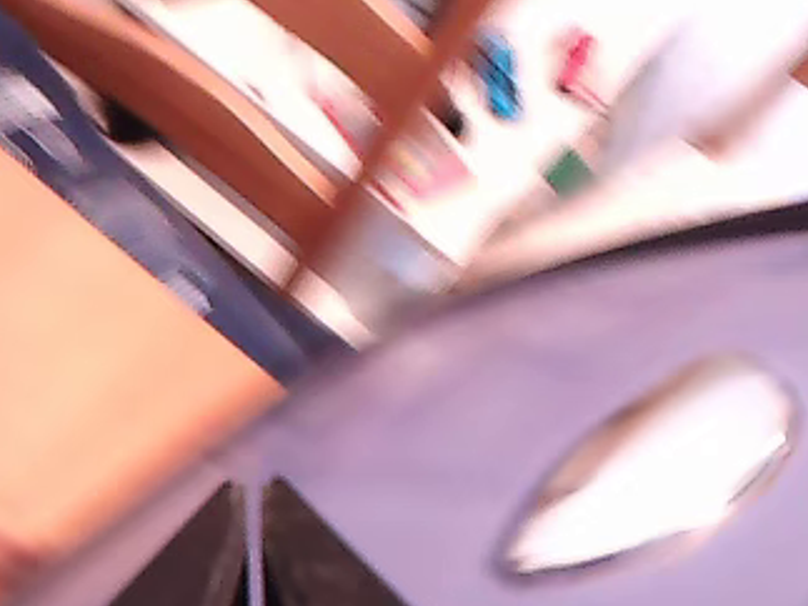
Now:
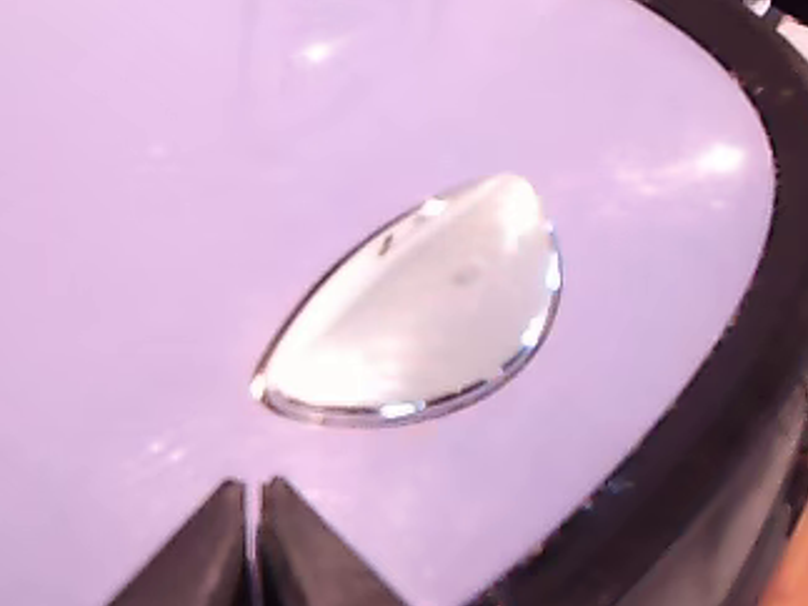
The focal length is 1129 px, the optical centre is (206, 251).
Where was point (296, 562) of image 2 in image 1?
on the gripper
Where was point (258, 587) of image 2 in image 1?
on the gripper
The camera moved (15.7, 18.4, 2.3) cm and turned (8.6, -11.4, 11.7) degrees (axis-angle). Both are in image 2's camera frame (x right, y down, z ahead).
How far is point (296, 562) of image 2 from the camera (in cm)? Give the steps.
Same point in image 1: it moves with the camera, so can't triangulate
Depth ≈ 10.7 cm
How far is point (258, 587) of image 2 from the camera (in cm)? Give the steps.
Same point in image 1: it moves with the camera, so can't triangulate
Depth ≈ 11.8 cm
